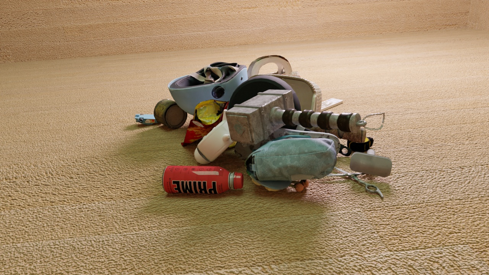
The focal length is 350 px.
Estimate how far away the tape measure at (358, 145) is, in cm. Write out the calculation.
Opposite edges: (347, 145), (373, 141)
True size parallel to the image plane ≈ 7.3 cm
Size in the image = sqrt((373 - 347)^2 + (145 - 141)^2) = 26 px
Distance = focal length * true size / size in the image = 350 * 7.3 / 26 = 98.3 cm
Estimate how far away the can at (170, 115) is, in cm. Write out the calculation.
Opposite edges: (155, 106), (185, 121)
True size parallel to the image plane ≈ 11.5 cm
Size in the image = sqrt((185 - 155)^2 + (121 - 106)^2) = 34 px
Distance = focal length * true size / size in the image = 350 * 11.5 / 34 = 118.4 cm
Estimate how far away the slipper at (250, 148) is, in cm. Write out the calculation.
Opposite edges: (234, 147), (339, 140)
True size parallel to the image plane ≈ 26.4 cm
Size in the image = sqrt((339 - 234)^2 + (147 - 140)^2) = 105 px
Distance = focal length * true size / size in the image = 350 * 26.4 / 105 = 88.0 cm
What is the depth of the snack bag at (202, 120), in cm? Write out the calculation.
Opposite edges: (181, 145), (228, 102)
True size parallel to the image plane ≈ 17.8 cm
Size in the image = sqrt((228 - 181)^2 + (145 - 102)^2) = 64 px
Distance = focal length * true size / size in the image = 350 * 17.8 / 64 = 97.3 cm
